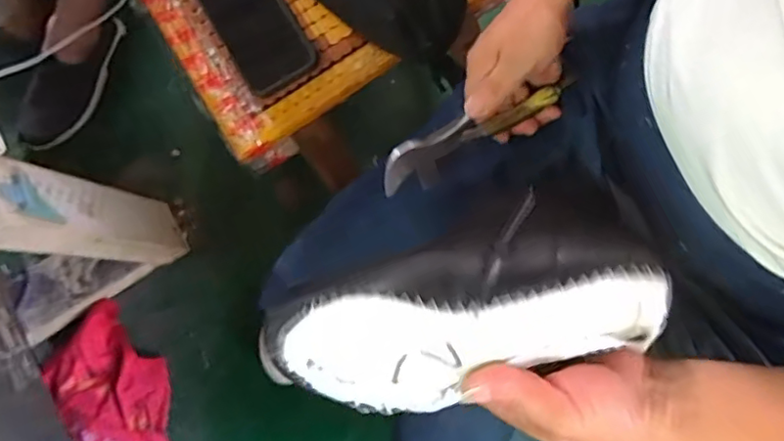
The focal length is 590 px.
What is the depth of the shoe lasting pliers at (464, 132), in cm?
48.5
